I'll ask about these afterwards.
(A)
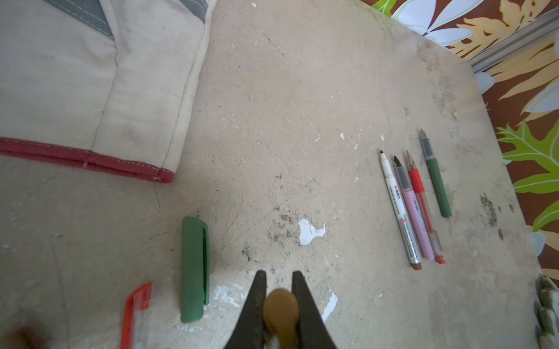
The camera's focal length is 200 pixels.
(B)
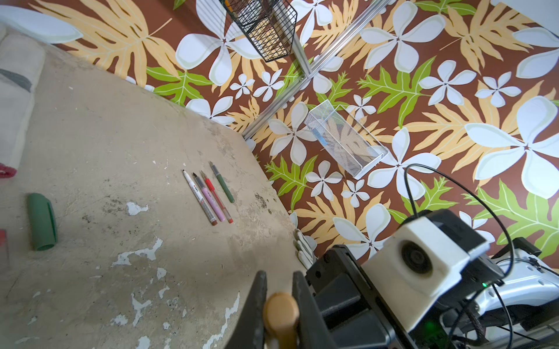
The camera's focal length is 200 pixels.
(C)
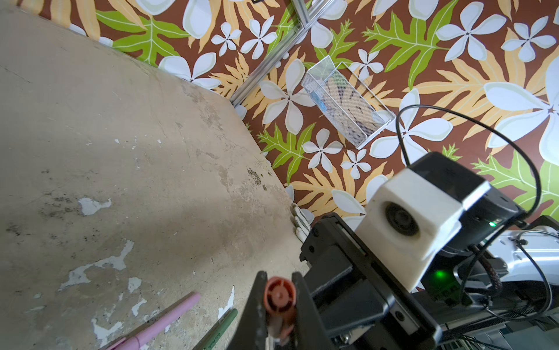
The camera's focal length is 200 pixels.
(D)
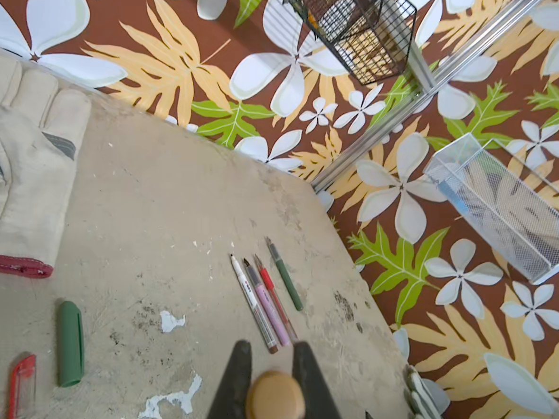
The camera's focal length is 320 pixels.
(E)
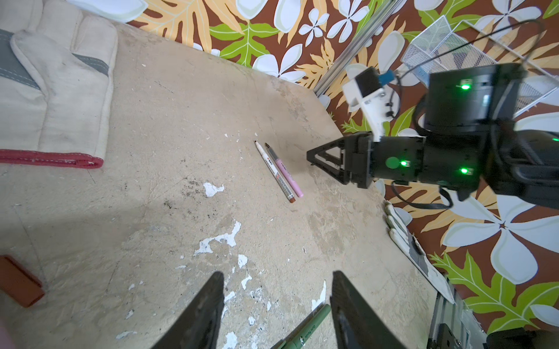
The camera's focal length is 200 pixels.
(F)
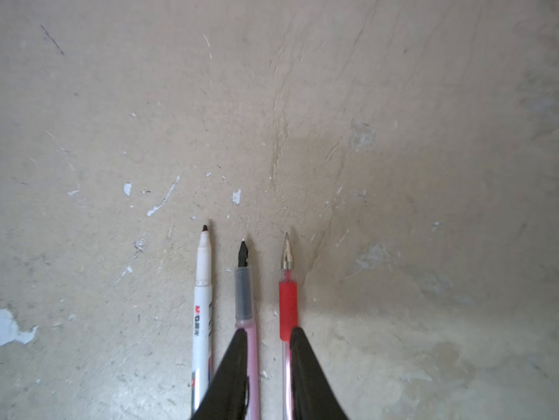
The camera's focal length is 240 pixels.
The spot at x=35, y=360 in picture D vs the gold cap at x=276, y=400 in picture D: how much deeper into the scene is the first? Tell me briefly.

159 mm behind.

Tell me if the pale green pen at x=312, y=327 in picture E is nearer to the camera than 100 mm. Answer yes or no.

no

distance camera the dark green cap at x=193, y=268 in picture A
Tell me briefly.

Its depth is about 122 mm.

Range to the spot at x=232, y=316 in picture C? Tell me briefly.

Close to 279 mm.

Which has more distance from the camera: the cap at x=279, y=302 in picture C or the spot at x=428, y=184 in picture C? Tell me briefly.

I'd go with the spot at x=428, y=184 in picture C.

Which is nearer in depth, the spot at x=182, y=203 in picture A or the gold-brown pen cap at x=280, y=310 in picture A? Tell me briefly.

The gold-brown pen cap at x=280, y=310 in picture A is closer.

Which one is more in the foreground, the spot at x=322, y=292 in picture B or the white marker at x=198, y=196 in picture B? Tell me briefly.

The spot at x=322, y=292 in picture B is the nearer one.

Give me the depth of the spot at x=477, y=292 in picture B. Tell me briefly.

Depth: 167 mm.

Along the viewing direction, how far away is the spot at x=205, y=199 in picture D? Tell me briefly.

I'd estimate 495 mm.

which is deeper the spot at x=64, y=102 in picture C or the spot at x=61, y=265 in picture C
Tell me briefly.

I'd go with the spot at x=64, y=102 in picture C.

